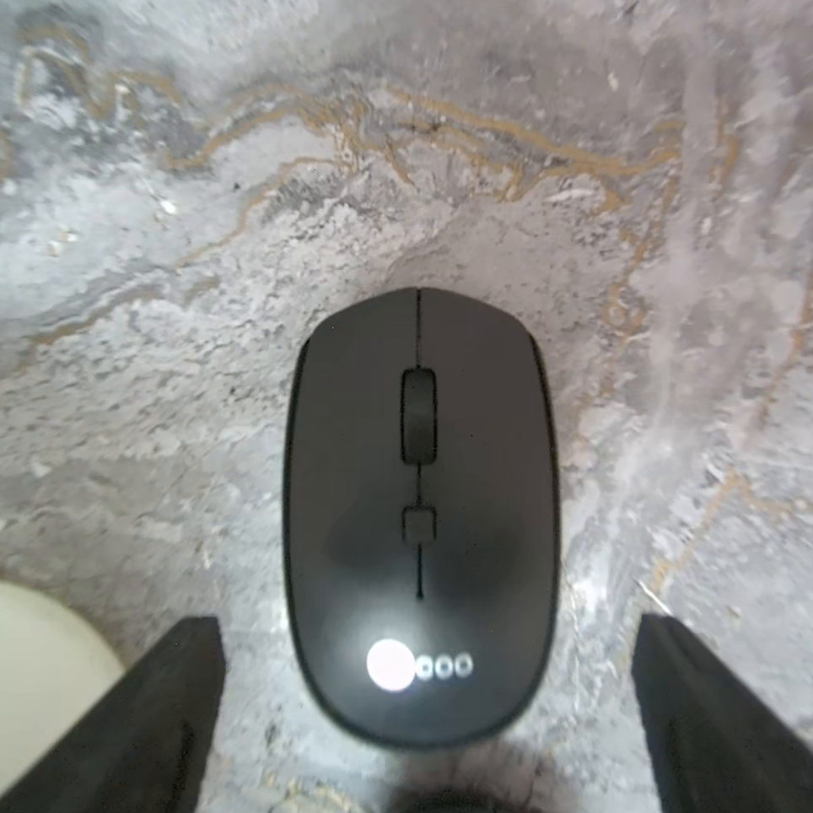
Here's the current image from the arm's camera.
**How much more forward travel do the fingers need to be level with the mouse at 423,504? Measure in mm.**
25 mm.

